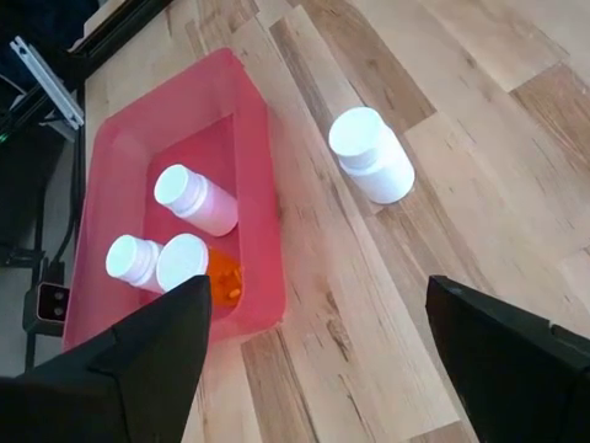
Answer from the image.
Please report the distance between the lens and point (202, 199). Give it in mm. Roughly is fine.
321 millimeters.
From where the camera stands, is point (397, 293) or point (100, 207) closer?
Point (397, 293).
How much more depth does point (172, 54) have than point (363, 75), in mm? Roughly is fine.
188 millimeters.
